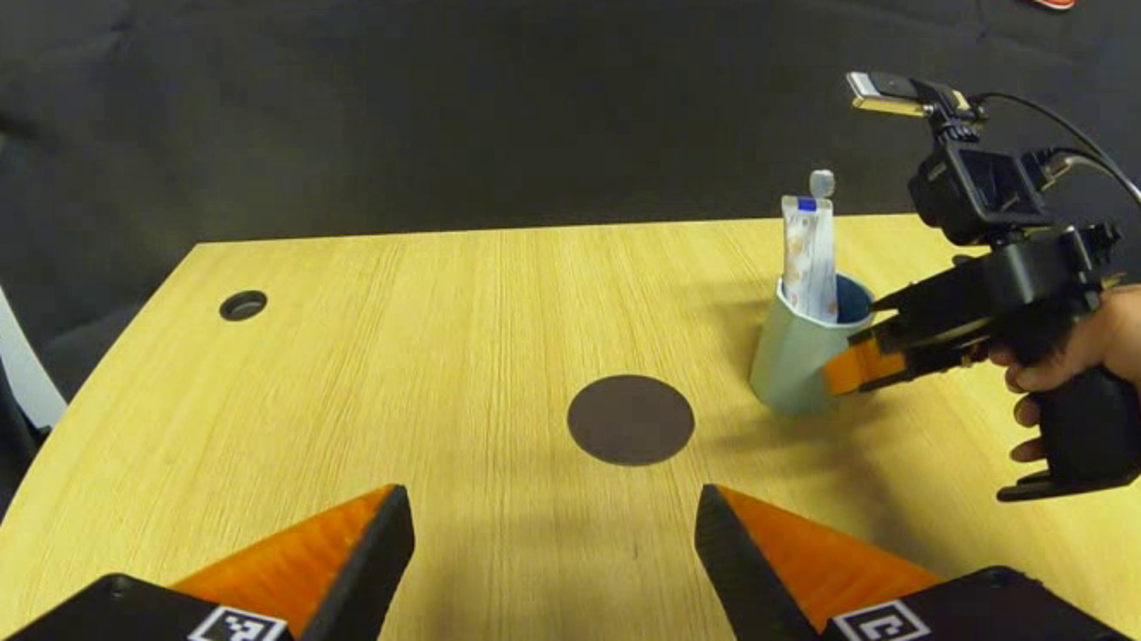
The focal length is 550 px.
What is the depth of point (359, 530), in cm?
11.9
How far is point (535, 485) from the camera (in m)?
0.34
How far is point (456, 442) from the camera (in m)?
0.38
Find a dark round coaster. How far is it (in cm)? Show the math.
Pixel: (629, 418)
Opposite edges: (567, 420), (693, 420)
Size in the image = 693 - 567 = 126 px
Physical size: about 9.5 cm
Distance = focal length * physical size / size in the image = 550 * 9.5 / 126 = 41.5 cm
